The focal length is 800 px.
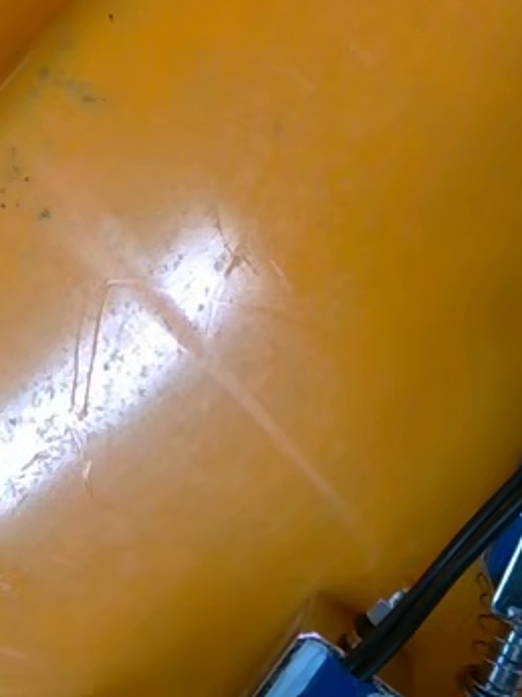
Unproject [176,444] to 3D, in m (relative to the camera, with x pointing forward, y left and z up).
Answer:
(0.101, 0.011, -0.012)

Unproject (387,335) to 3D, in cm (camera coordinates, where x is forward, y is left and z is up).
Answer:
(9.6, -1.5, 0.1)

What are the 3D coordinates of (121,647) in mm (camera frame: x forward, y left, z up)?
(104, 19, -41)

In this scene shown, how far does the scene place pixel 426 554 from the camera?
0.10 meters

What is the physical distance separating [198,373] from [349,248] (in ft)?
0.08

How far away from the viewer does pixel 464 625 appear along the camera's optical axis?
0.318ft

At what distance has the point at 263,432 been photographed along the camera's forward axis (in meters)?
0.10

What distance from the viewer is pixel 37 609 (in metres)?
0.11

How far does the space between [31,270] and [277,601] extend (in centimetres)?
5.3

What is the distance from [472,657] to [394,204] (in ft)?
0.19

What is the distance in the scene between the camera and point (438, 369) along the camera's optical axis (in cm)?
9.6

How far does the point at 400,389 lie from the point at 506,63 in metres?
0.04

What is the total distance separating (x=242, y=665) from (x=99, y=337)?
4.7 centimetres

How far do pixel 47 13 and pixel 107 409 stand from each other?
0.05 meters

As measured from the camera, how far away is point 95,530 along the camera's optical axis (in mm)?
104

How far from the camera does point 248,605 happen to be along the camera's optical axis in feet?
0.33

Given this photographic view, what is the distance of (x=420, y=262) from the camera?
95 mm

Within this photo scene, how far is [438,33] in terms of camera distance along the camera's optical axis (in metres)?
0.09
